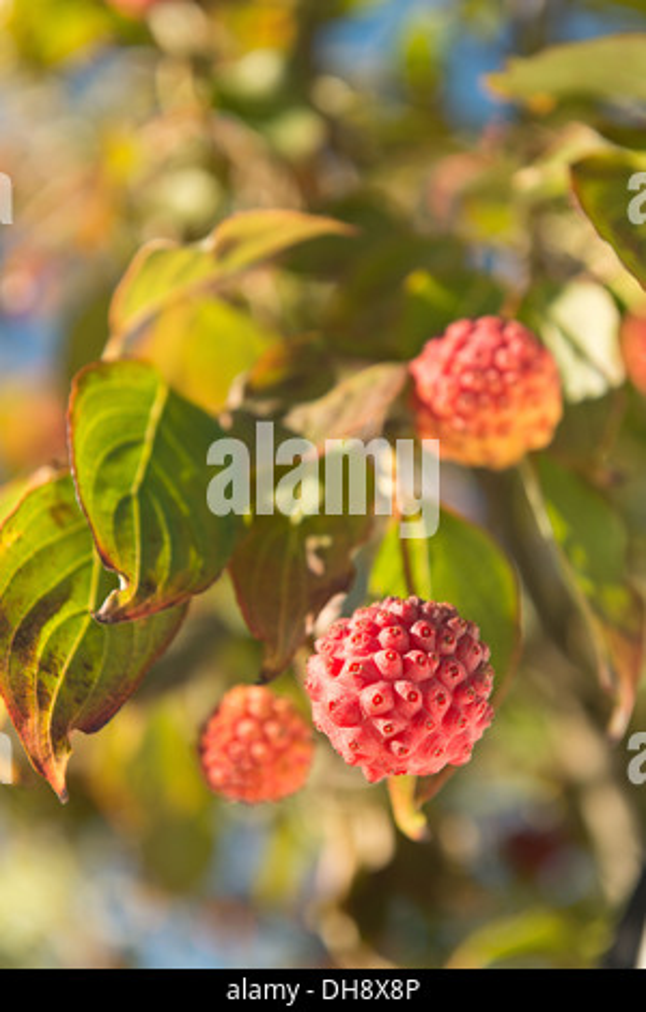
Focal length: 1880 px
(1) To grasp the red kousa dogwood fruit located at x=401, y=687, what opening width is needed?
Solution: 22 millimetres
